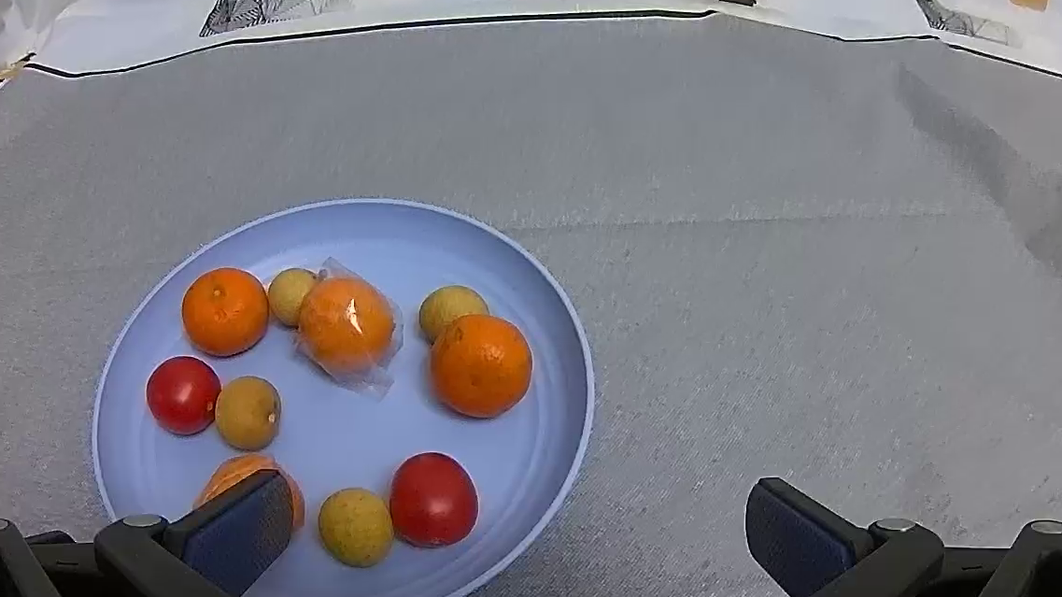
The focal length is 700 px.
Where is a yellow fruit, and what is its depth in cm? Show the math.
Position in the image: (451, 302)
Endpoints: (418, 324), (477, 293)
Apparent span = √((477 - 418)² + (324 - 293)²) = 67 px
Physical span ≈ 2.7 cm
Depth = focal length · physical span / apparent span = 700 · 2.7 / 67 = 28.2 cm
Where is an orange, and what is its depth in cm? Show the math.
Position in the image: (482, 357)
Endpoints: (481, 314), (481, 417)
Apparent span = 417 - 314 = 103 px
Physical span ≈ 3.8 cm
Depth = focal length · physical span / apparent span = 700 · 3.8 / 103 = 25.8 cm
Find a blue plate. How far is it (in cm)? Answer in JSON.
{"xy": [337, 437], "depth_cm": 26.3}
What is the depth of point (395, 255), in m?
0.315
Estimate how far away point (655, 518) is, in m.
0.245
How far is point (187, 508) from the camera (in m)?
0.237
